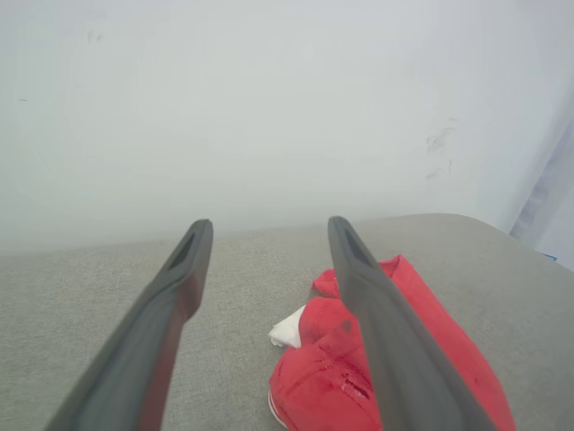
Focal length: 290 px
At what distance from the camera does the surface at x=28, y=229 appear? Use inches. about 19.4 inches
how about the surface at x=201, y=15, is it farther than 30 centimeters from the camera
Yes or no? yes
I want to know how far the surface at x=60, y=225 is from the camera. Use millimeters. about 508 millimeters
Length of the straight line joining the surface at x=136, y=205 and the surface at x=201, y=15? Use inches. about 13.5 inches
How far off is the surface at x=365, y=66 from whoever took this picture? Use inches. about 22.7 inches
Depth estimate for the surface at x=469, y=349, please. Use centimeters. about 18.9 centimeters
